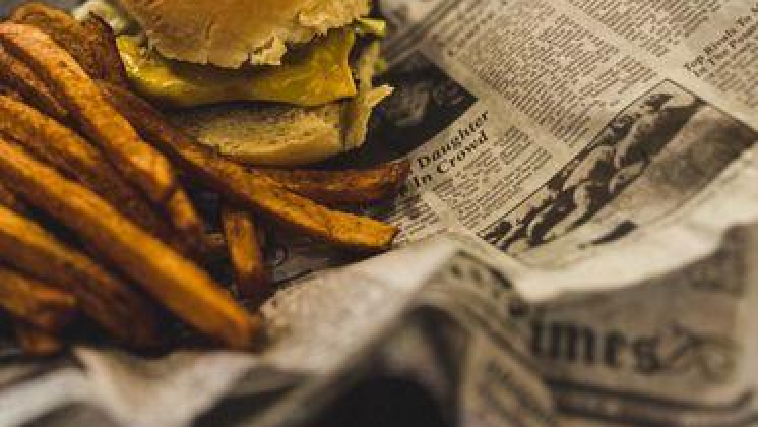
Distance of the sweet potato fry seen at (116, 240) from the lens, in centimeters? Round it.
Close to 35 cm.
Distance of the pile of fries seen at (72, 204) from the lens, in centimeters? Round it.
Close to 35 cm.
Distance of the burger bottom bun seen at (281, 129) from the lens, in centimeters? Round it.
Close to 42 cm.
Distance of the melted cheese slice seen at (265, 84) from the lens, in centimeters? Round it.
Close to 42 cm.
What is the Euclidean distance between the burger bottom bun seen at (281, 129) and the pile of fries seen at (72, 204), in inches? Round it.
It's about 4 in.
